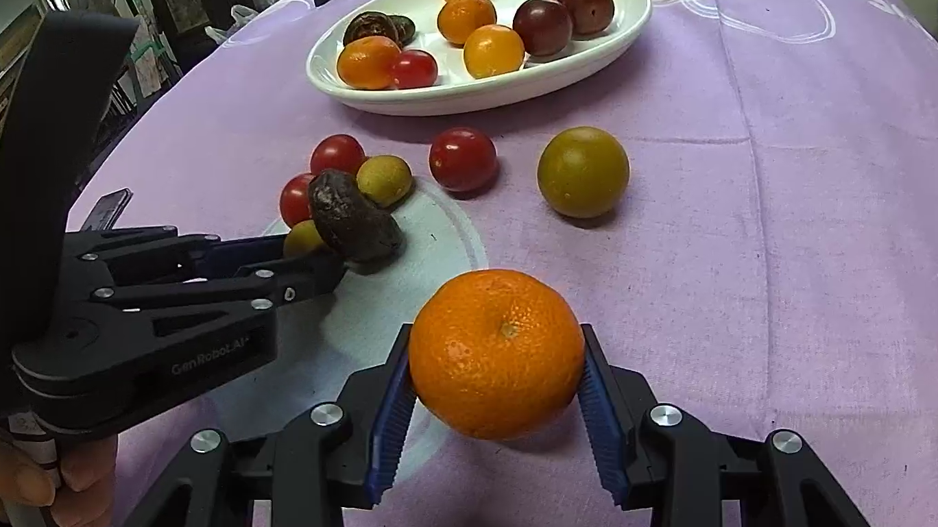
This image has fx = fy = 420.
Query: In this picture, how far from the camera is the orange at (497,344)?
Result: 9.4 cm.
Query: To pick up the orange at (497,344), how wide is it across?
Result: 4.3 cm.
